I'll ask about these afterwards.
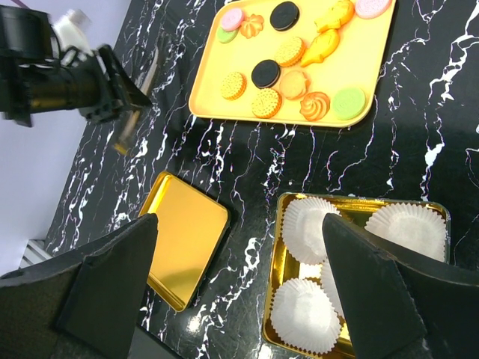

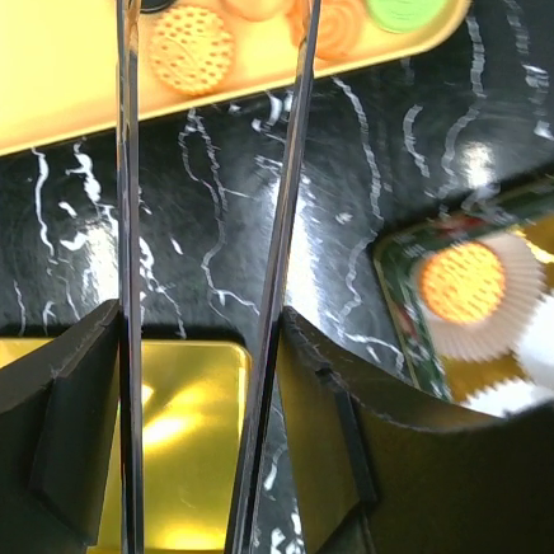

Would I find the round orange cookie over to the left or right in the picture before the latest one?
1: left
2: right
2
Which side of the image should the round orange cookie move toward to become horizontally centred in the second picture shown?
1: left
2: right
2
